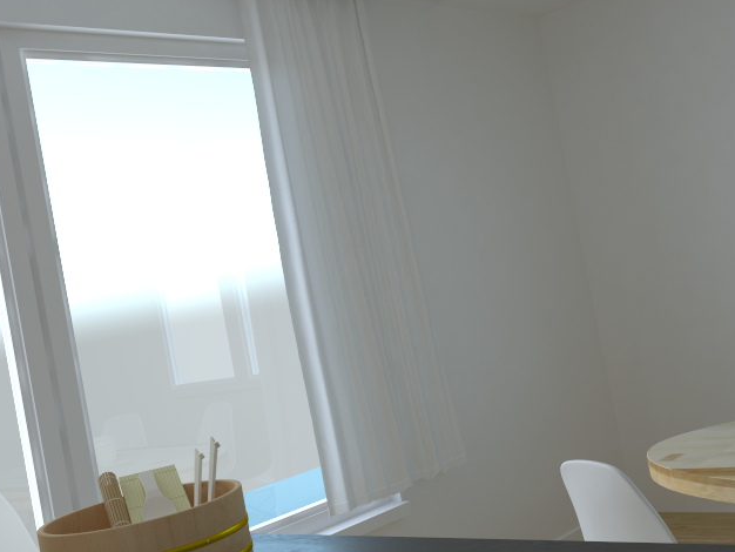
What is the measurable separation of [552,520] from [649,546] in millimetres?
3554

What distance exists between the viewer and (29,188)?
3.40 meters

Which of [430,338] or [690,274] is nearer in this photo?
[430,338]

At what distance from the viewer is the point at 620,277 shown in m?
5.38

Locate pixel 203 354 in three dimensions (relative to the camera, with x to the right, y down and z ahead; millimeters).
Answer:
(-590, 281, 3824)

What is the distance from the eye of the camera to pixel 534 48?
5476mm

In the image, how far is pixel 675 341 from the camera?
5.20 metres

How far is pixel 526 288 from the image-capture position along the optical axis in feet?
16.8

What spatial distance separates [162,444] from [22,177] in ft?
3.31

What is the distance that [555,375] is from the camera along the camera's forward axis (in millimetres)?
5176

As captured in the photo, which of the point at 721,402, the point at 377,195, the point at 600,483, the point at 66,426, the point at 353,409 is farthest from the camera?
the point at 721,402

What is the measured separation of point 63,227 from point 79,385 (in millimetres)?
524

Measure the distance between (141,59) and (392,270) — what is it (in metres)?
1.31

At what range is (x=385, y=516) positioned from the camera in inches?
163

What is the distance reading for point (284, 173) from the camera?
13.1 ft

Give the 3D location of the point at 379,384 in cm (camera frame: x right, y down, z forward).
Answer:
(5, 43, 412)

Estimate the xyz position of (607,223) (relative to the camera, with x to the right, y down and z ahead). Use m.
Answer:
(1.26, -0.27, 5.39)

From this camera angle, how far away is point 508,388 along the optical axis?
4.90 metres

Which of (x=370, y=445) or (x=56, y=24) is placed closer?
(x=56, y=24)

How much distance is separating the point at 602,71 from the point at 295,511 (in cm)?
278

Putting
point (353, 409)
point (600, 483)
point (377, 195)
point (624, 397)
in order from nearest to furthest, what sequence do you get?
point (600, 483) < point (353, 409) < point (377, 195) < point (624, 397)

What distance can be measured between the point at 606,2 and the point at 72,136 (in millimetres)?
2930

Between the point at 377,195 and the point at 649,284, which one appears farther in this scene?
the point at 649,284
